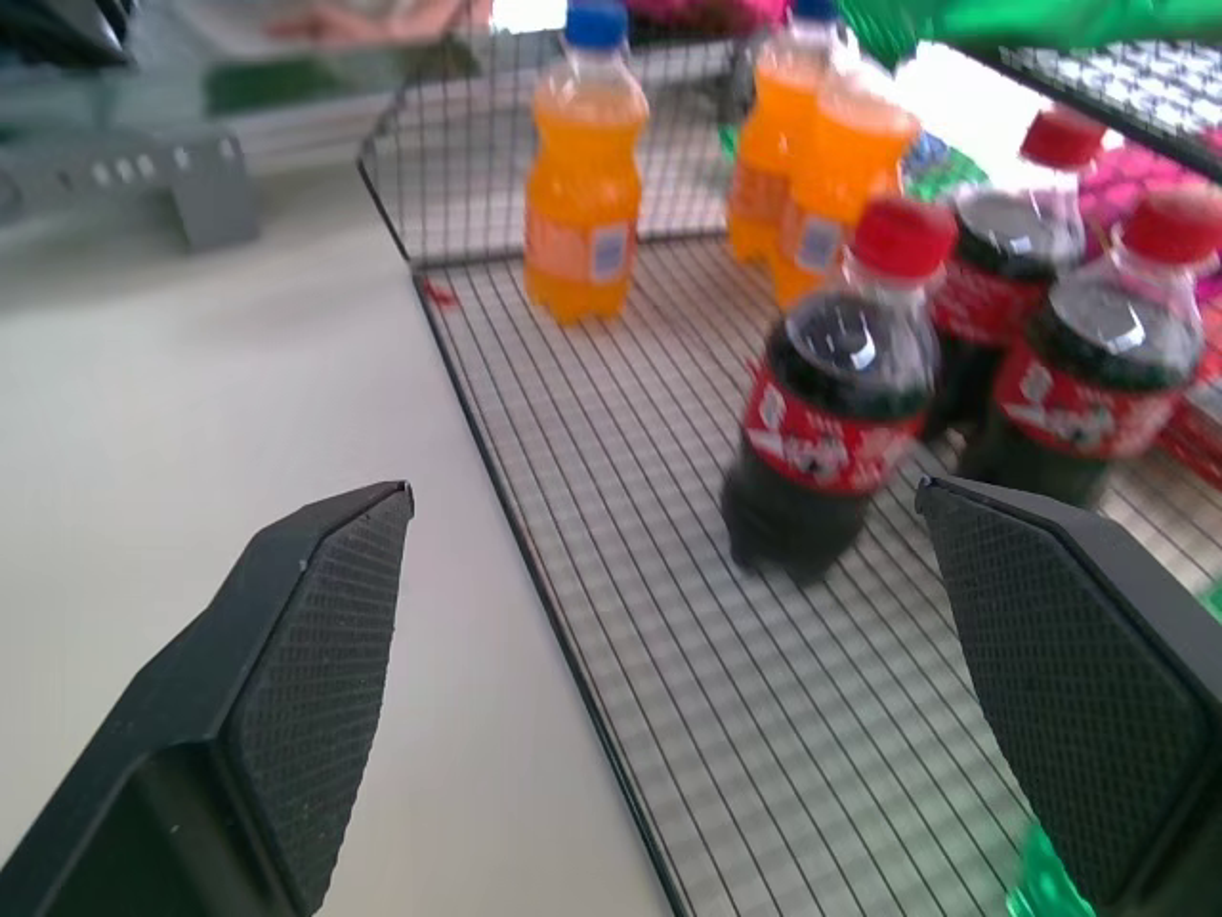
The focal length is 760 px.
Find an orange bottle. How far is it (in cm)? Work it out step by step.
Location: (592, 109)
Endpoints: (537, 159), (634, 166)
Apparent size = √((634 - 537)² + (166 - 159)²) = 97 px
True size ≈ 4.8 cm
Depth = focal length · true size / apparent size = 760 · 4.8 / 97 = 37.6 cm
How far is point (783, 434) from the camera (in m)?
0.26
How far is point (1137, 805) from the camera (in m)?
0.06
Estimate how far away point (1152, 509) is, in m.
0.35
